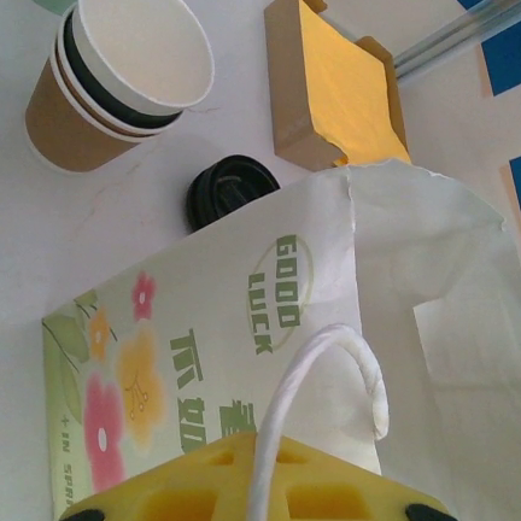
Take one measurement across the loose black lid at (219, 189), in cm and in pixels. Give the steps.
Actual span ≈ 8.5 cm
Edges: (185, 207), (265, 166)
Apparent span = sqrt((265 - 185)^2 + (207 - 166)^2) = 90 px
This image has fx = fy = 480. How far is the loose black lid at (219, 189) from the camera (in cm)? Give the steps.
Depth = focal length * actual span / apparent span = 480 * 8.5 / 90 = 45.3 cm
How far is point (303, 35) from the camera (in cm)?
53.6
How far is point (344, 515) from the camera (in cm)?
7.1
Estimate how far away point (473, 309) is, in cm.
21.9
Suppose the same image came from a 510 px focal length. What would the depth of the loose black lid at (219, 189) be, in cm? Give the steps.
Depth = focal length * actual span / apparent span = 510 * 8.5 / 90 = 48.2 cm
